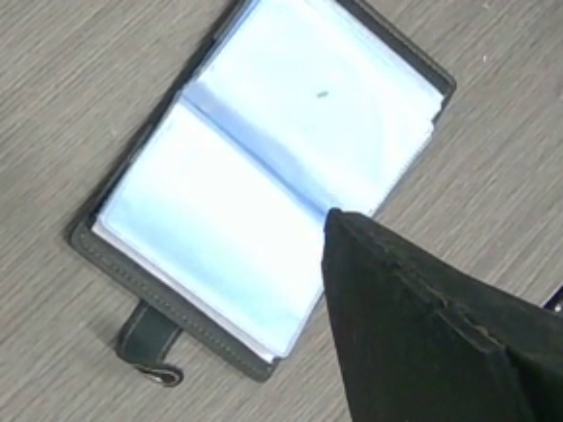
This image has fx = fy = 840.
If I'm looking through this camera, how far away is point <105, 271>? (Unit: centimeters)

approx. 32.8 cm

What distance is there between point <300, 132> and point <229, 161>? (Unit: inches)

approx. 1.3 in

